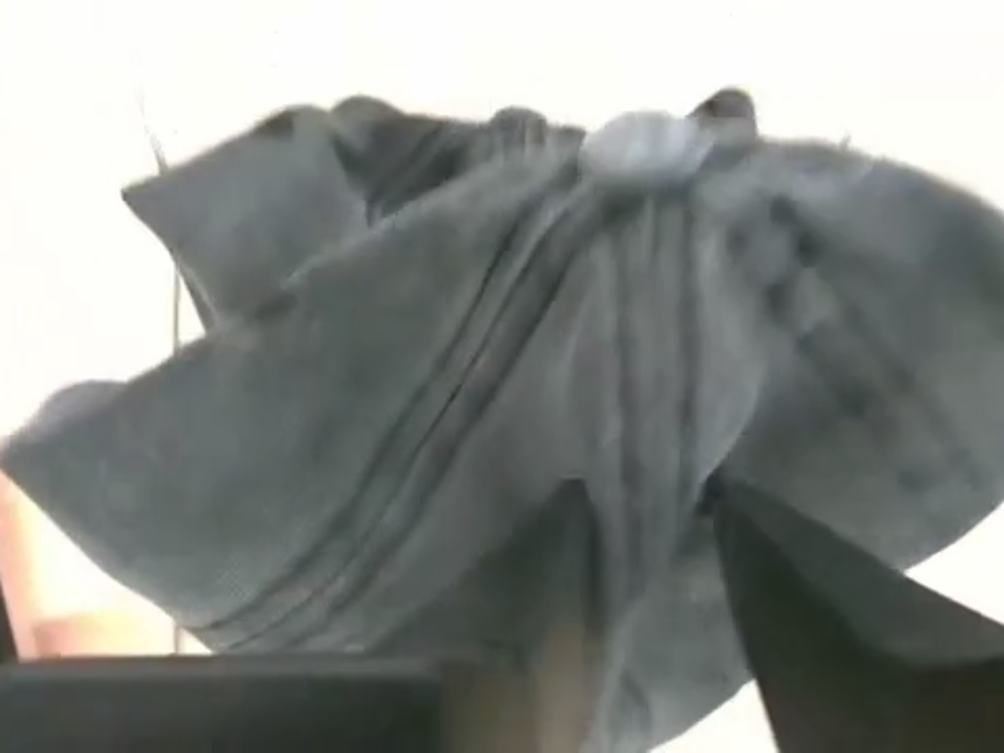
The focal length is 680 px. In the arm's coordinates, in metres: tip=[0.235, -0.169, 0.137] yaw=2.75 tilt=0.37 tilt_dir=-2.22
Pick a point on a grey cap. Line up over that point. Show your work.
Grey cap: pixel (647, 312)
Where the gripper would land: (636, 491)
Gap right in the image ≈ 0.002 m
Gap up in the image ≈ 0.031 m
Image right, in the arm's axes = (cos(yaw), sin(yaw)) = (cos(2.75), sin(2.75)) = (-0.924, 0.382)
Image up, in the arm's axes = (-sin(yaw), cos(yaw)) = (-0.382, -0.924)
Move = gap right × image right + gap up × image up = 0.002 × (-0.924, 0.382) + 0.031 × (-0.382, -0.924) = (-0.014, -0.028) m
New position = tip + move = (0.235, -0.169) + (-0.014, -0.028) = (0.221, -0.197) m
Length of the move = √((-0.014)² + (-0.028)²) = 0.031 m
Already lined up (within 0.02 m)? 0.031 ≥ 0.02, so no
